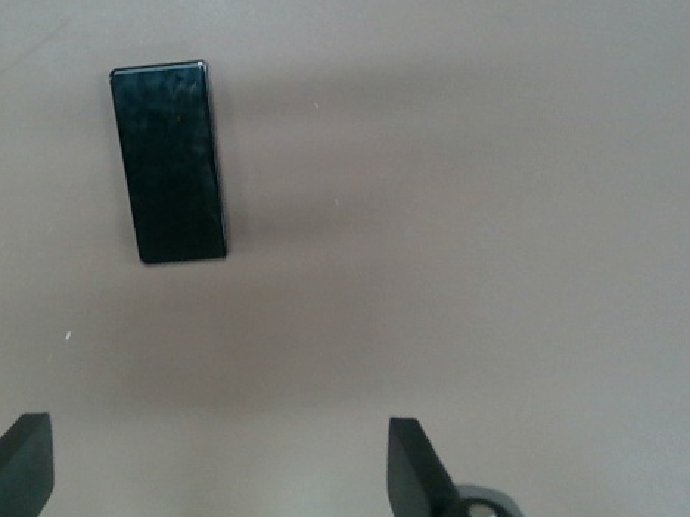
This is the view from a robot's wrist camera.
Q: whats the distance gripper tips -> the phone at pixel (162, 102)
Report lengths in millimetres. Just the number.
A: 307
